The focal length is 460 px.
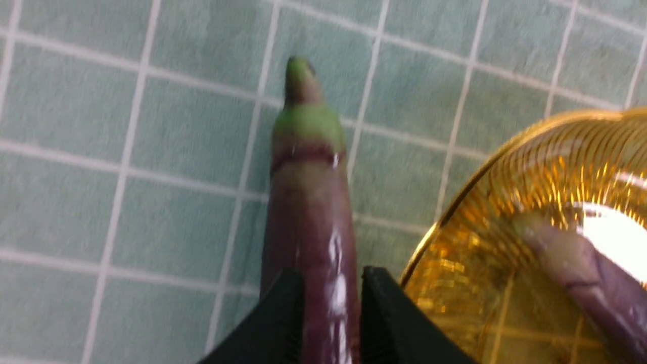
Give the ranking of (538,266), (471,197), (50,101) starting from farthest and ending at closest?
1. (538,266)
2. (471,197)
3. (50,101)

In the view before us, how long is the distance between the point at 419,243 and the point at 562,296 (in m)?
0.09

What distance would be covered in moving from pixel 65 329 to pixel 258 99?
12.4cm

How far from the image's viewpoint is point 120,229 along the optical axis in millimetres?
190

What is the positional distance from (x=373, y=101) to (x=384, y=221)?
0.187ft

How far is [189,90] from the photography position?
192mm

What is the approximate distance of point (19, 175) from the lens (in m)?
0.18

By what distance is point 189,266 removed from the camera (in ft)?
0.65

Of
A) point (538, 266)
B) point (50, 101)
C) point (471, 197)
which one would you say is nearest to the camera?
point (50, 101)

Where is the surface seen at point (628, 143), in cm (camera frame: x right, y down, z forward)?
(13.8, -2.0, 20.8)

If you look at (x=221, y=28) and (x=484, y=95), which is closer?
(x=221, y=28)

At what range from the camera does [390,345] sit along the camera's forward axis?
0.262ft

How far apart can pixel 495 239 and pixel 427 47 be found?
99 millimetres

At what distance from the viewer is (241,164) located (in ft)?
0.66

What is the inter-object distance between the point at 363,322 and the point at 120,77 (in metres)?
0.14

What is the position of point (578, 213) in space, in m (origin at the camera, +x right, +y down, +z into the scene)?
(0.126, 0.013, 0.230)

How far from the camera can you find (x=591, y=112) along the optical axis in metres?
0.24

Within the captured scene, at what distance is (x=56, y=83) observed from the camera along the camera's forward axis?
0.18 meters

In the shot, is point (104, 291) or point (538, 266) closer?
point (104, 291)

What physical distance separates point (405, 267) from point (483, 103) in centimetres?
8.9

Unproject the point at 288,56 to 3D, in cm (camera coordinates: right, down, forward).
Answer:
(-1.6, -5.8, 20.1)

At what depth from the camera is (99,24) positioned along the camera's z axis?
0.599ft

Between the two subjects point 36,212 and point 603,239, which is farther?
point 603,239
